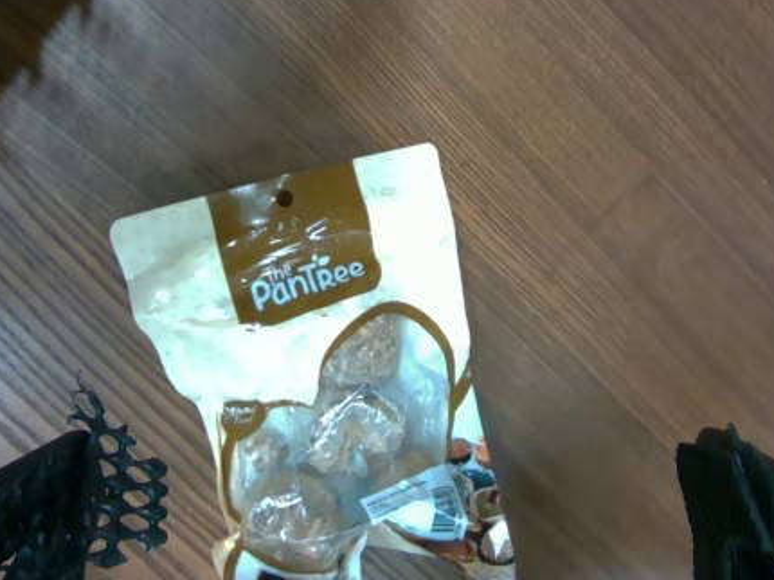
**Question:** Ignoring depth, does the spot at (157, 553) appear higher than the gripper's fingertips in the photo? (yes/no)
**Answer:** No

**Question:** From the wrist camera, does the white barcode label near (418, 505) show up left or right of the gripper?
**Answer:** right

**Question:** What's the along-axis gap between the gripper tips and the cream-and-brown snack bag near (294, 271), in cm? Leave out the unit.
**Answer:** 16.2

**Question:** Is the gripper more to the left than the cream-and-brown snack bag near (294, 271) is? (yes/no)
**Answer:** No

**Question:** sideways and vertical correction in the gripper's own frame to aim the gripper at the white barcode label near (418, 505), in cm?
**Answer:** 1.0 right, then 15.1 down

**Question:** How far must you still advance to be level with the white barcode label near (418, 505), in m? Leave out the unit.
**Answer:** 0.122

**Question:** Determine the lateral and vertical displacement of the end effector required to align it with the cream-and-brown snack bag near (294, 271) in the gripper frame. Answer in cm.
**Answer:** 4.6 left, then 4.9 down

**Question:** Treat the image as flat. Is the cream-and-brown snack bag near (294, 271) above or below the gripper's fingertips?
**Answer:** Above

